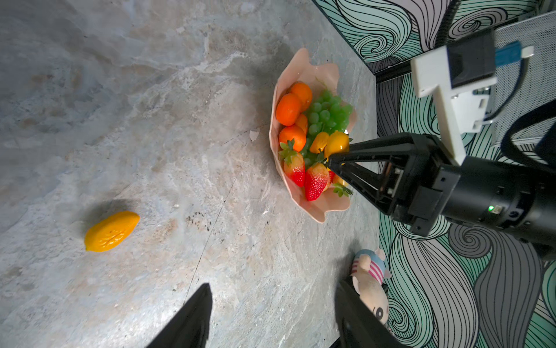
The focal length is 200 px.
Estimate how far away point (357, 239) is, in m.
0.54
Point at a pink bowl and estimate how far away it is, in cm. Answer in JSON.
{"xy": [321, 76], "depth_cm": 34.0}
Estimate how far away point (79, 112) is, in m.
0.16
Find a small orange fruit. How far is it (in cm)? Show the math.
Location: (292, 133)
Opposite edges: (281, 130), (305, 143)
Apparent size = √((305 − 281)² + (143 − 130)²) = 27 px
Physical size ≈ 4.2 cm
Depth = focal length × physical size / apparent size = 200 × 4.2 / 27 = 31.1 cm
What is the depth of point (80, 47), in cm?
16.5
